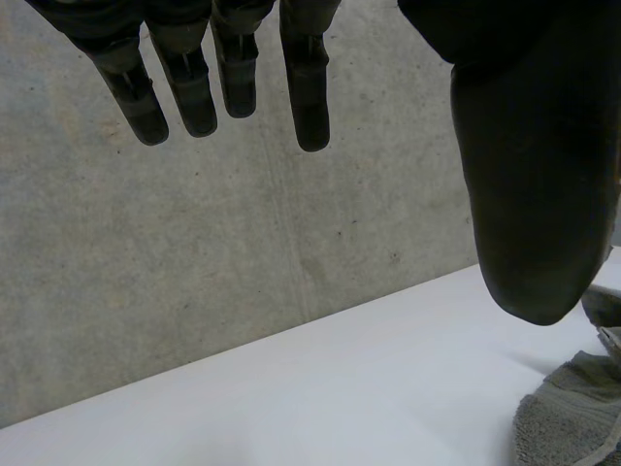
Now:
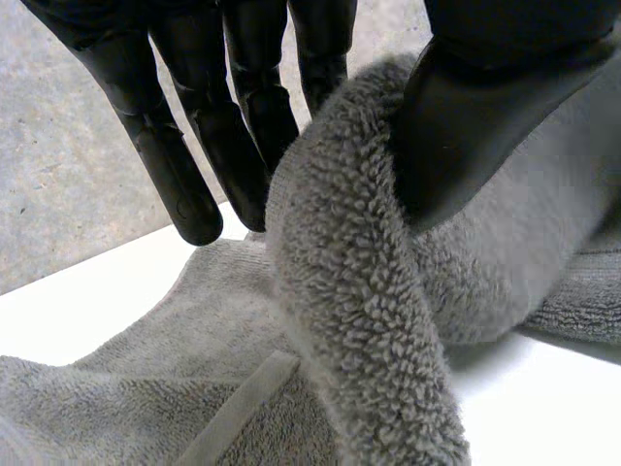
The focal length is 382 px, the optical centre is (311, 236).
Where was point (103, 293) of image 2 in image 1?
[244, 400]
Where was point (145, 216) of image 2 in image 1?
[274, 318]
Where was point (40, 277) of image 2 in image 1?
[187, 362]
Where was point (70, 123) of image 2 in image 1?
[232, 240]
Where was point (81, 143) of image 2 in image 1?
[236, 255]
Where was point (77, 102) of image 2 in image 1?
[240, 224]
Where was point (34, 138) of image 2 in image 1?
[205, 251]
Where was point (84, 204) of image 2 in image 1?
[230, 305]
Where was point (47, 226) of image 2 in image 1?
[199, 320]
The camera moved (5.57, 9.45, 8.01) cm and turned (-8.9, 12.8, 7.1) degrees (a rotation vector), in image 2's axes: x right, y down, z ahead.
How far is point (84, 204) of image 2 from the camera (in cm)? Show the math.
Same point in image 1: (230, 305)
Lens distortion: small
Without the rotation = (230, 305) rotated by (8.9, -12.8, -7.1) degrees = (144, 263)
Shift in x = 144 − 84 = 60 px
Pixels from centre = 144 − 311 = -167 px
Depth = (focal length × move right − pixels from centre × move ahead) / shift = (382 × 5.57 − (-167) × 8.01) / 60 = (2127.74 − (-1337.67)) / 60 = 3465.41 / 60 = 57.8 cm
